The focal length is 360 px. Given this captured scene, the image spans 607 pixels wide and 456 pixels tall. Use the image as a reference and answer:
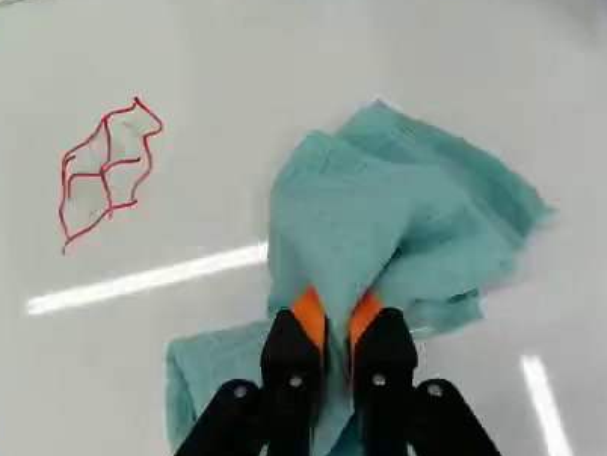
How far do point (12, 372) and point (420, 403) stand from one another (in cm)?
26.0

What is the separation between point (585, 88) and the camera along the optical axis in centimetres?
24.0

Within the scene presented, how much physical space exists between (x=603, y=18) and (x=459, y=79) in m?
0.12

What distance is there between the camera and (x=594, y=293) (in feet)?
0.70

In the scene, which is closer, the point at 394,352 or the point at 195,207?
the point at 394,352

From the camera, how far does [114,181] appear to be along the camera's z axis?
262mm

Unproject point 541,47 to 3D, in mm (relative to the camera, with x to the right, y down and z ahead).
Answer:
(173, -131, 250)

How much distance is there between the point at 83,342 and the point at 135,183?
109mm

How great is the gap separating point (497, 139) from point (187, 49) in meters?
0.23

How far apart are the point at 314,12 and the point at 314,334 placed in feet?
0.82

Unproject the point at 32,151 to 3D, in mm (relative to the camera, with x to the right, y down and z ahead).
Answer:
(-193, -54, 273)

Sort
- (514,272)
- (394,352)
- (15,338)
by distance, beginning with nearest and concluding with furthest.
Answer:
(394,352), (514,272), (15,338)

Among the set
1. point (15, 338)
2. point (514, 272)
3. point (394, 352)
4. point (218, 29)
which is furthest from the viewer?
point (218, 29)

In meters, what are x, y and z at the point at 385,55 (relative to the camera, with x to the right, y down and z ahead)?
(0.060, -0.126, 0.261)

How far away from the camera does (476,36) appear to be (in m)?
0.26

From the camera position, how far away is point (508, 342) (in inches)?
8.38

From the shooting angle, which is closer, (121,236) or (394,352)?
(394,352)

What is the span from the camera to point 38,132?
0.28m

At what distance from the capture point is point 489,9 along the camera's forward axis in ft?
0.85

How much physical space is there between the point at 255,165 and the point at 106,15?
17.1 centimetres

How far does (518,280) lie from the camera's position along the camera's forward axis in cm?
22.0

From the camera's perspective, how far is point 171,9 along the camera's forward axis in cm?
28.6
